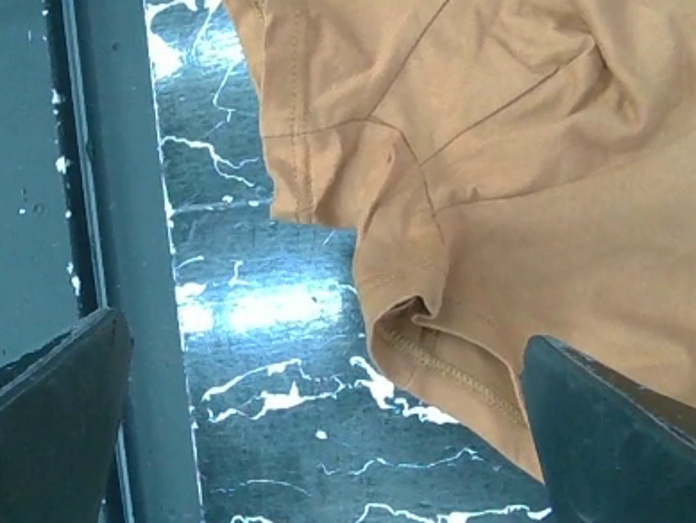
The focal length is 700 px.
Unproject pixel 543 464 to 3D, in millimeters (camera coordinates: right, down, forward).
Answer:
(38, 40, 138)

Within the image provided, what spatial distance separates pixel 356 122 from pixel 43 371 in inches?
6.48

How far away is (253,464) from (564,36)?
0.198 m

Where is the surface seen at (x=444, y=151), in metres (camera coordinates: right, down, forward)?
(0.035, -0.040, 0.256)

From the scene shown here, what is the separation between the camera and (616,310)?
9.80 inches

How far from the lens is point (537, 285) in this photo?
0.834 feet

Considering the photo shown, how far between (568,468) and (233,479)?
18.5cm

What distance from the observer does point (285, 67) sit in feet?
0.813

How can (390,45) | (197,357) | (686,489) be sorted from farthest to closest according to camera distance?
(197,357), (390,45), (686,489)

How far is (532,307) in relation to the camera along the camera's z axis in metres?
0.255

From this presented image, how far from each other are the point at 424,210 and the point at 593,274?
0.215 ft

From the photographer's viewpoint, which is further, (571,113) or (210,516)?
(210,516)

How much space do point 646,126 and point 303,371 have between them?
15.2 centimetres

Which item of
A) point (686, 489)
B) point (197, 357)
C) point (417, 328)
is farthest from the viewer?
point (197, 357)

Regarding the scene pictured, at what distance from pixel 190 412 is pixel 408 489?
92mm

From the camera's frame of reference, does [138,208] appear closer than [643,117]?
No

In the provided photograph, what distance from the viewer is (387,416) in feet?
0.875

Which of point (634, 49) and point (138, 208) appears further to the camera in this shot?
point (138, 208)

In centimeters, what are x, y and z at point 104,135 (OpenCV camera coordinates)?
(-10.1, -5.2, 28.6)

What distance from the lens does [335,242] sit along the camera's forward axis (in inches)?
10.56

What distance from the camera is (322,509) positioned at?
0.895ft

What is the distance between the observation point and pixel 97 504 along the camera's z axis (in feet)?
0.421

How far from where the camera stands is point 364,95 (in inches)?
10.05
